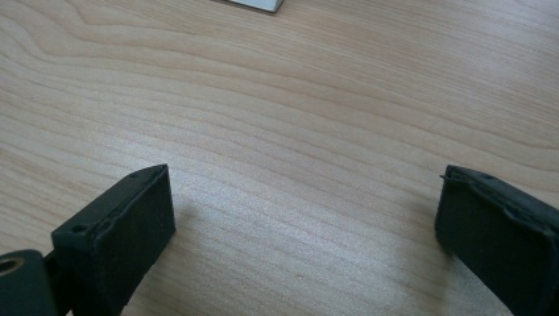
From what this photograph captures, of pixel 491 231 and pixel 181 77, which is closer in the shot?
pixel 491 231

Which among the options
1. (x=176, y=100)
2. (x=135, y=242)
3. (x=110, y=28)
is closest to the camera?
(x=135, y=242)

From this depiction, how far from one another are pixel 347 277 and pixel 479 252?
0.124 ft

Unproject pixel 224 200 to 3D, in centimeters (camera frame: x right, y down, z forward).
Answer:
(-1.9, 1.6, 10.3)

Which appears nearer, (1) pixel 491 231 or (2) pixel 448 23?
(1) pixel 491 231

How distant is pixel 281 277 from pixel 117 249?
51 mm

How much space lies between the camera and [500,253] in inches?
2.54

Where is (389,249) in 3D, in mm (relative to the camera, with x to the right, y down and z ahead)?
(37, 31, 95)

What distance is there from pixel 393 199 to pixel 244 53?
9.2cm

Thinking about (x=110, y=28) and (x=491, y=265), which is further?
(x=110, y=28)

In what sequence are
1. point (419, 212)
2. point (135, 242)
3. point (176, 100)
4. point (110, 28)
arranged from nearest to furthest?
1. point (135, 242)
2. point (419, 212)
3. point (176, 100)
4. point (110, 28)

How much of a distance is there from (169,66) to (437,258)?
5.23 inches

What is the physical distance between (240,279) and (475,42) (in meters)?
0.149

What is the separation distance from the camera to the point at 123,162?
110mm

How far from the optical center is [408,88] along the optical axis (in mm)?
124

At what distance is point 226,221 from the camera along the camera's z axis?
0.327 ft

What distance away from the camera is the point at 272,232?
0.098 meters

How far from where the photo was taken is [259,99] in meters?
0.123

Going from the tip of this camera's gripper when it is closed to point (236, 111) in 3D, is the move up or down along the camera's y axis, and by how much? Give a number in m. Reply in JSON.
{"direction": "up", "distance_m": 0.026}

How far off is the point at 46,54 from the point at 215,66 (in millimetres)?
82

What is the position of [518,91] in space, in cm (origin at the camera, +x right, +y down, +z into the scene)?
(10.4, -2.9, 12.3)

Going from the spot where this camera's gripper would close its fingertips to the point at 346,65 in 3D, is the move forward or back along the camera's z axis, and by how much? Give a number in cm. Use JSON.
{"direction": "forward", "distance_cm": 1.8}

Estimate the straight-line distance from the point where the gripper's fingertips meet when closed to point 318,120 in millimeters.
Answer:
24

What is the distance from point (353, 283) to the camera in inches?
3.57

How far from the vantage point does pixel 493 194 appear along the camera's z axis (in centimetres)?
6.7

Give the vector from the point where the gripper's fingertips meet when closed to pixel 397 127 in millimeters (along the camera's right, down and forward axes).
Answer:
(39, -19, 3)

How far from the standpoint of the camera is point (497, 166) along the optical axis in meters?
0.108
